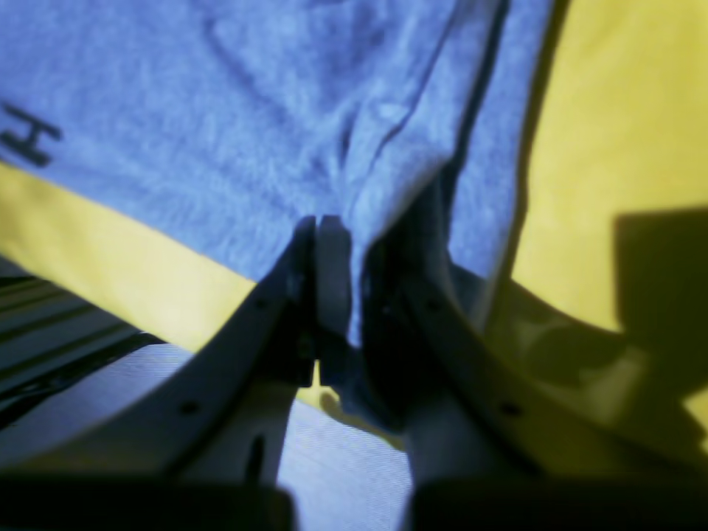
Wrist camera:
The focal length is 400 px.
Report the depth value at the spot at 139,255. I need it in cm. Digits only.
17.1
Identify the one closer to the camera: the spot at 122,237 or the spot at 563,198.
spot at 563,198
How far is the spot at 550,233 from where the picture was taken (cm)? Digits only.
11.4
